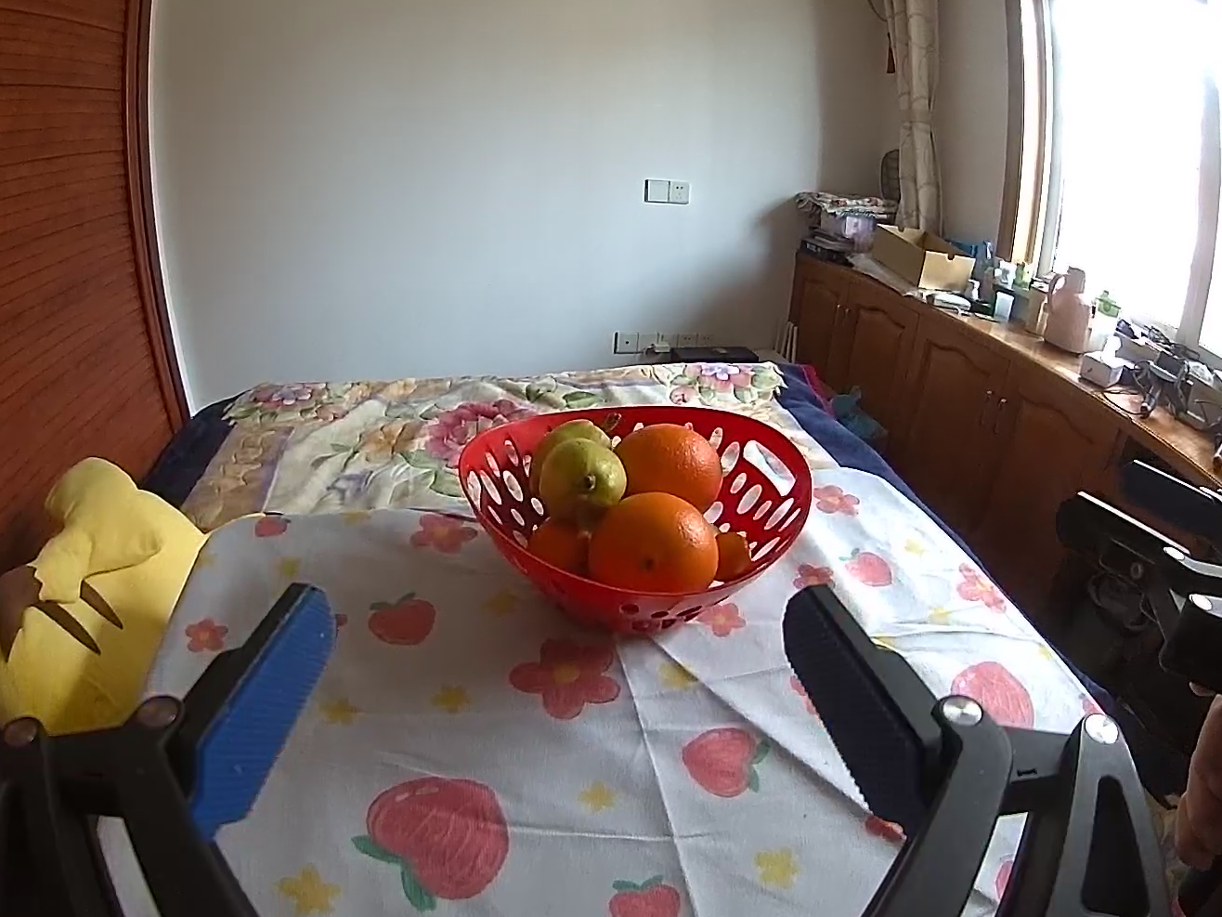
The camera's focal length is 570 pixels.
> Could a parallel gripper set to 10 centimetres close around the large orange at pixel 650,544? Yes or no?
yes
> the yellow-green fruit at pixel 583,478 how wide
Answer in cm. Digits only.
5.5
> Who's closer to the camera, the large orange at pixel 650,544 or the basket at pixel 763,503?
large orange
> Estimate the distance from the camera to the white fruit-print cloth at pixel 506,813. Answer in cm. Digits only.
25.1
